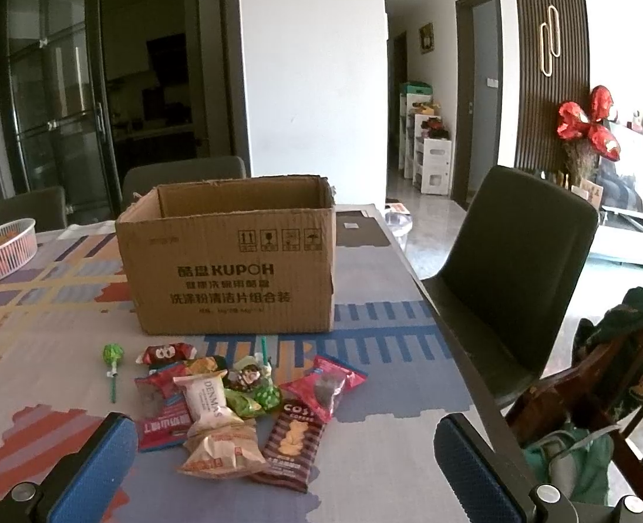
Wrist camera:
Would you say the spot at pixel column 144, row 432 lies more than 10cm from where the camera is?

Yes.

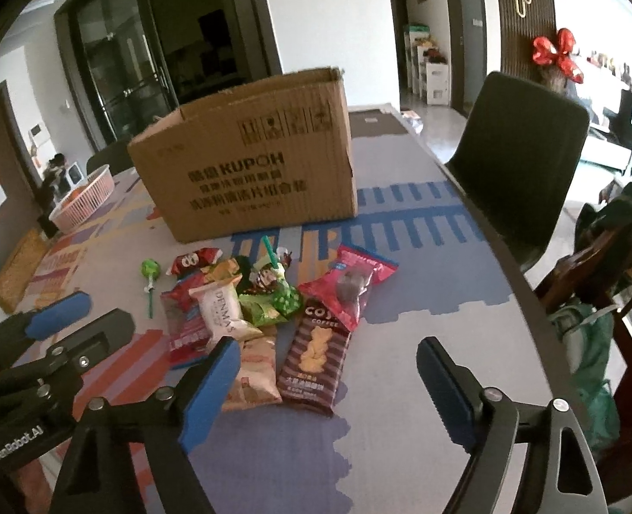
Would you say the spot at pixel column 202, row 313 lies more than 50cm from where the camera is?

No.

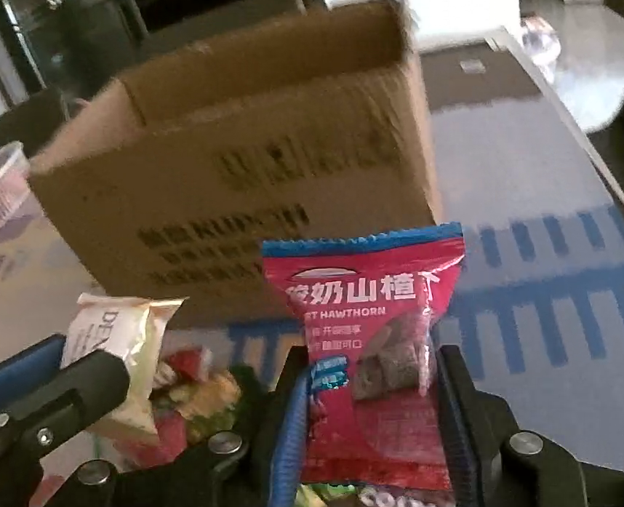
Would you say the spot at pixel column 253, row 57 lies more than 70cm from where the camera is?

No.

